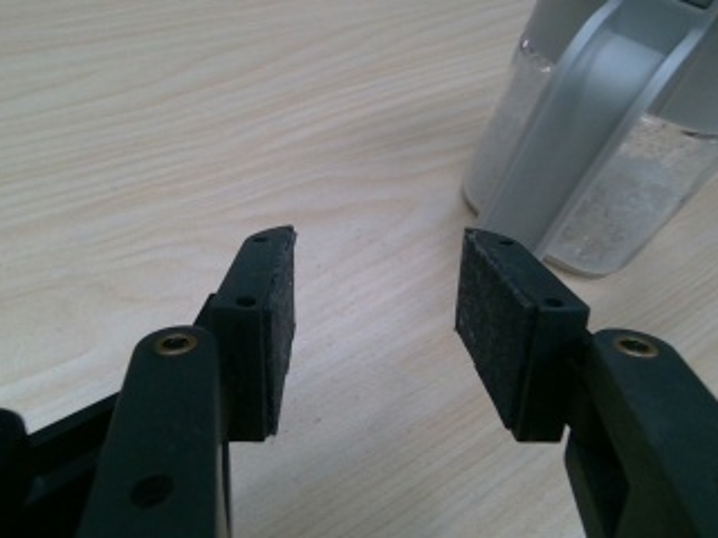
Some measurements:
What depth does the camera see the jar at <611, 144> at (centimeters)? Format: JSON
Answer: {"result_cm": 11.9}
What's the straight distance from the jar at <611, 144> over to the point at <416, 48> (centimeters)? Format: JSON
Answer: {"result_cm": 18.7}
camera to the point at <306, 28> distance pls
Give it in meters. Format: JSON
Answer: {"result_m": 0.274}
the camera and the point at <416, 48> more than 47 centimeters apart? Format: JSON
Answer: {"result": false}
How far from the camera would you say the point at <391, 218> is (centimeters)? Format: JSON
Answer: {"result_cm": 19.2}
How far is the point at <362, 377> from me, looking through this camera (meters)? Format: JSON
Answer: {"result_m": 0.149}
